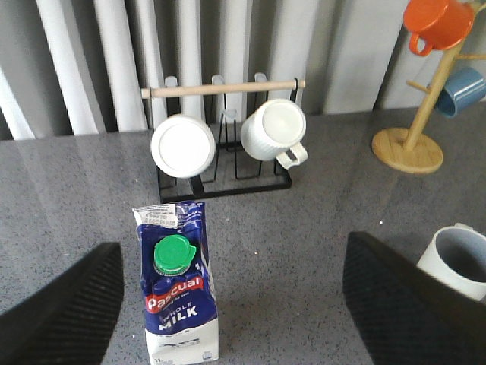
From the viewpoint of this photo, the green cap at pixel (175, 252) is 12 inches away.
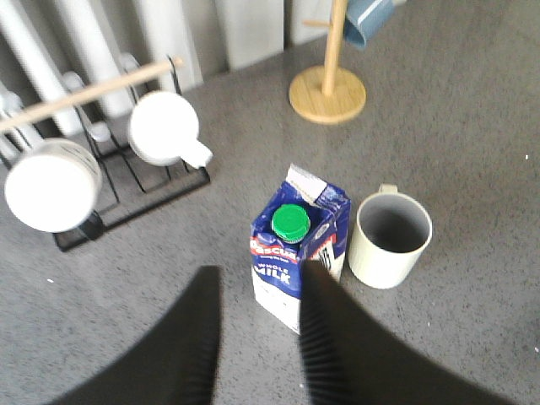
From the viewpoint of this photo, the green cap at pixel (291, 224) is 14 inches away.
